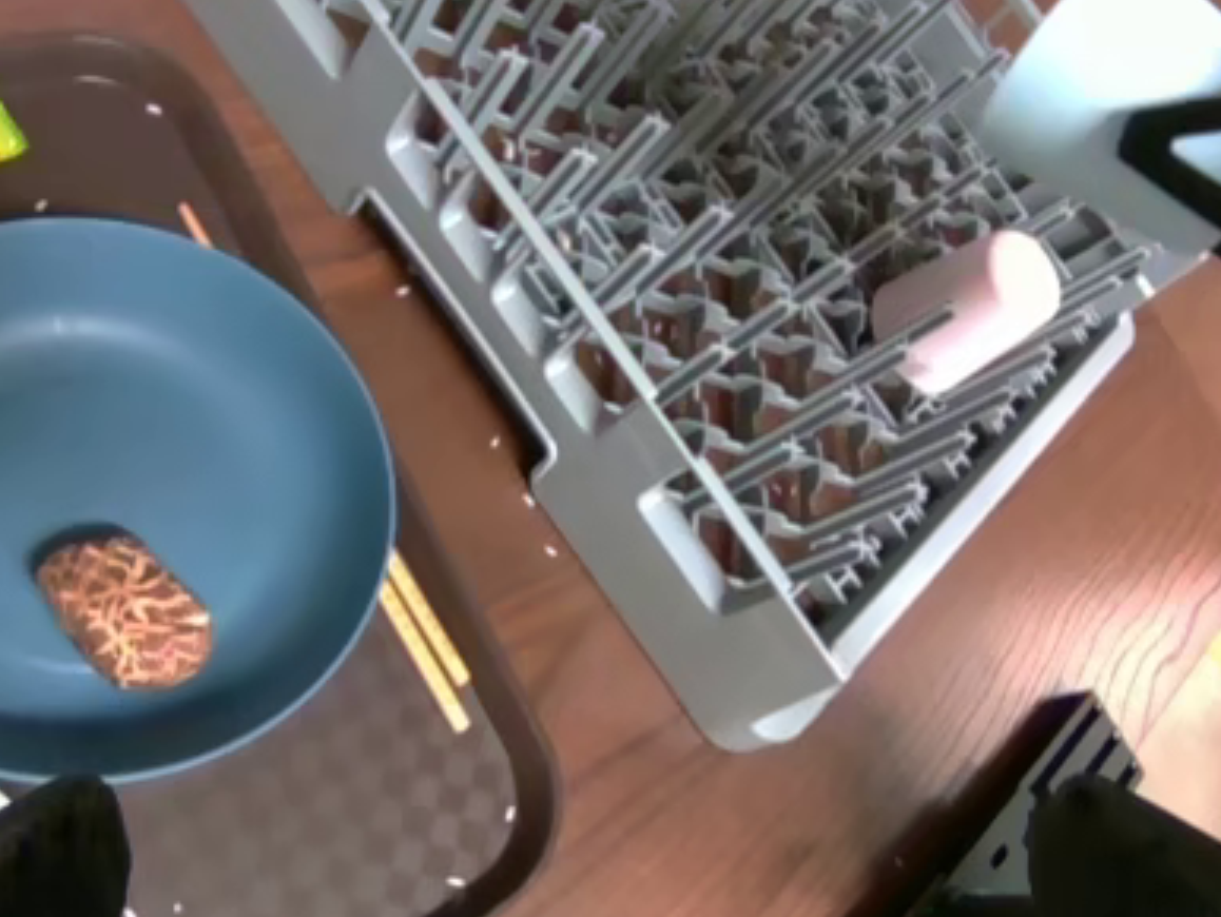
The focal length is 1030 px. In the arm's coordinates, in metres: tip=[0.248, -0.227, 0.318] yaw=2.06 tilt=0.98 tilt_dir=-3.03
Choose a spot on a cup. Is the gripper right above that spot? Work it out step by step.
Cup: pixel (1137, 49)
Spot straight below the gripper: (120, 897)
Offset right in the image ≈ 0.212 m
Offset up in the image ≈ 0.242 m
Image right, in the arm's axes = (cos(yaw), sin(yaw)) = (cos(2.06), sin(2.06)) = (-0.470, 0.883)
Image up, in the arm's axes = (-sin(yaw), cos(yaw)) = (-0.883, -0.470)
Move = offset right * image right + offset up * image up = 0.212 * (-0.470, 0.883) + 0.242 * (-0.883, -0.470) = (-0.313, 0.073) m
Target = tip + move = (0.248, -0.227) + (-0.313, 0.073) = (-0.065, -0.154) m
Distance to move = sqrt((-0.313)^2 + 0.073^2) = 0.321 m
Lined up (within 0.02 m)? 0.321 >= 0.02, so no
